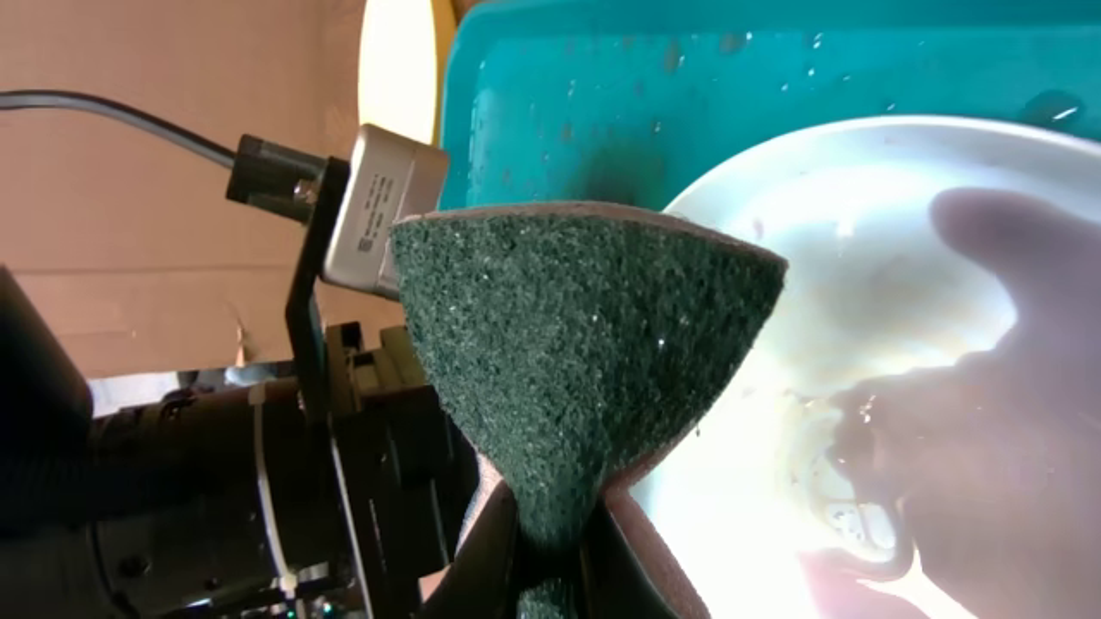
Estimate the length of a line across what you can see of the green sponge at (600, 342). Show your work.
Actual span ≈ 4.5 cm
Edges: (472, 210), (687, 431)
Apparent span = √((687 - 472)² + (431 - 210)²) = 308 px
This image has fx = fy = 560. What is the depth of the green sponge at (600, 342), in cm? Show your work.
Distance = focal length × actual span / apparent span = 560 × 4.5 / 308 = 8.2 cm
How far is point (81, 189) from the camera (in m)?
0.724
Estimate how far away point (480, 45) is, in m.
0.303
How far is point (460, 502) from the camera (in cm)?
15.4
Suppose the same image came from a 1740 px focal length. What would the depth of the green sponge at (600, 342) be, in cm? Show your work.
Distance = focal length × actual span / apparent span = 1740 × 4.5 / 308 = 25.4 cm
